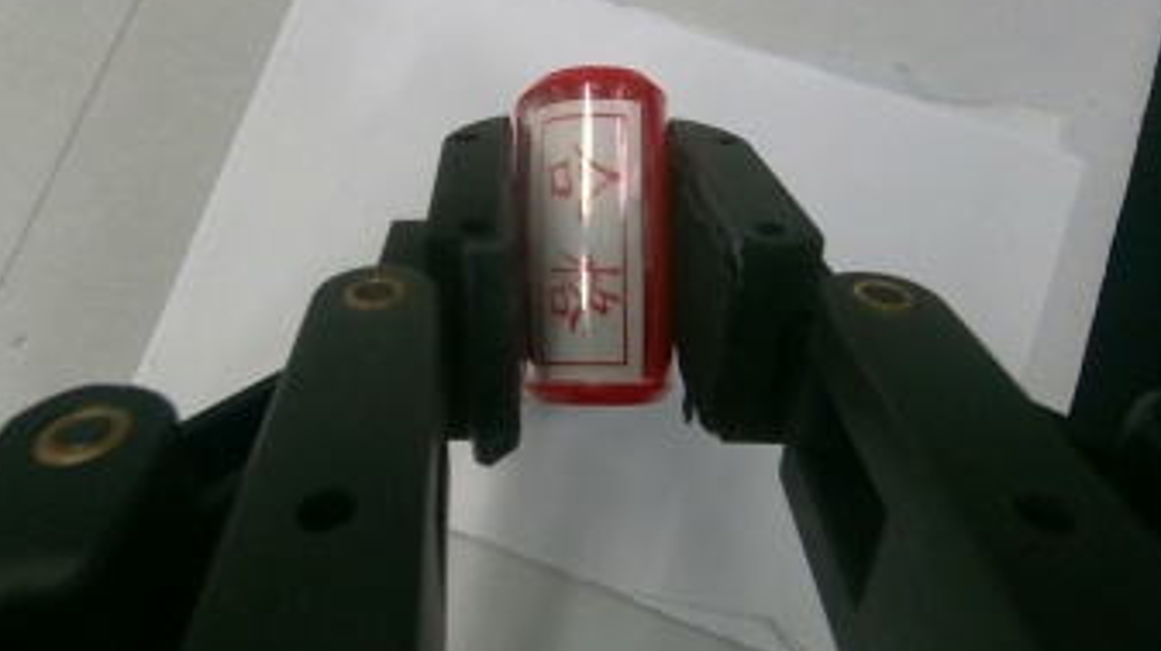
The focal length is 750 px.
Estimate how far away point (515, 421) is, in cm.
9.1
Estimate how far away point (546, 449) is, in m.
0.136
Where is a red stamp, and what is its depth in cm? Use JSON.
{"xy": [594, 246], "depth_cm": 10.1}
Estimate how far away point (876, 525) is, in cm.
7.2
